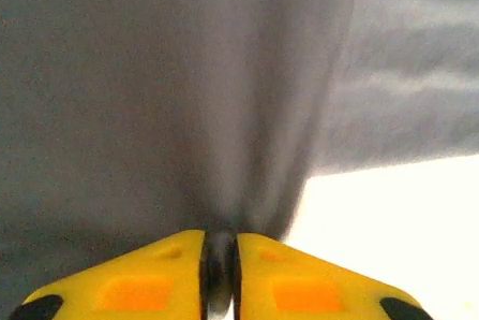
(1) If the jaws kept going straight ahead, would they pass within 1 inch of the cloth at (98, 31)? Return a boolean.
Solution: false
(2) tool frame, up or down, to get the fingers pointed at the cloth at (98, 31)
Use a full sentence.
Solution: To aim directly at the cloth at (98, 31), the end effector must shift, in its own frame, up.
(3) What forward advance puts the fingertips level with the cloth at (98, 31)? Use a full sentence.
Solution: For the fingertips to be even with the cloth at (98, 31), the arm must advance 31 millimeters.
